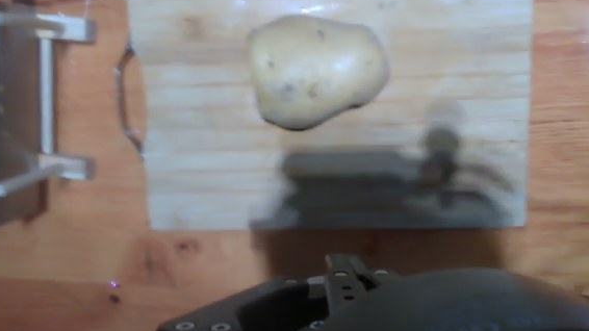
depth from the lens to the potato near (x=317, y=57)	34cm
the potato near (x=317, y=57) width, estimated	10cm
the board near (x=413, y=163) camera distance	41cm
